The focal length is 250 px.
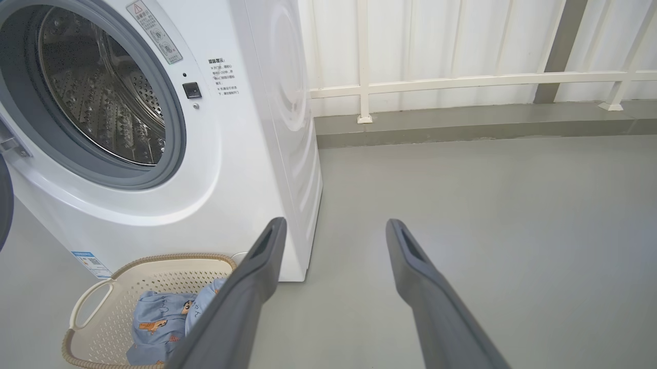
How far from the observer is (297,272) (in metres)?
0.548

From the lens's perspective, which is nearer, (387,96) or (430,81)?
(430,81)

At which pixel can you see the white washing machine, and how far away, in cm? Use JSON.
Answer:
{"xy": [242, 169], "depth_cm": 40.7}

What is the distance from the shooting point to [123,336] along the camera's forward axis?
492 mm

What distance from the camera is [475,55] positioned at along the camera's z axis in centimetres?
102.7

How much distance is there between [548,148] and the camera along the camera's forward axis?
96.5 centimetres

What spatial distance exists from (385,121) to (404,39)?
13.44 inches

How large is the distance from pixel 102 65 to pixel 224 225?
1.623ft

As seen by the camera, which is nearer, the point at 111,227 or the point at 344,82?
the point at 111,227

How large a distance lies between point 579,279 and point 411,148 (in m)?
0.693

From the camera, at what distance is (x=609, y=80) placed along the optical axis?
3.076 feet

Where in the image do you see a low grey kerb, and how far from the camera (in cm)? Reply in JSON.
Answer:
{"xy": [462, 128], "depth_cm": 107.0}

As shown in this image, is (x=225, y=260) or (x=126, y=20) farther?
(x=225, y=260)

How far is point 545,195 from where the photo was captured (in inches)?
29.45

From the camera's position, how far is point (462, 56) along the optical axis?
3.396 ft

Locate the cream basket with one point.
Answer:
(98, 298)

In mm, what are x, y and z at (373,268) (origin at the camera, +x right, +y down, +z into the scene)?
(107, 203, 608)

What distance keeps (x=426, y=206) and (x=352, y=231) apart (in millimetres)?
246

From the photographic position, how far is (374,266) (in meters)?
0.613

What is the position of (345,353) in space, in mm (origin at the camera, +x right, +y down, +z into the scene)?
(30, 311, 463)
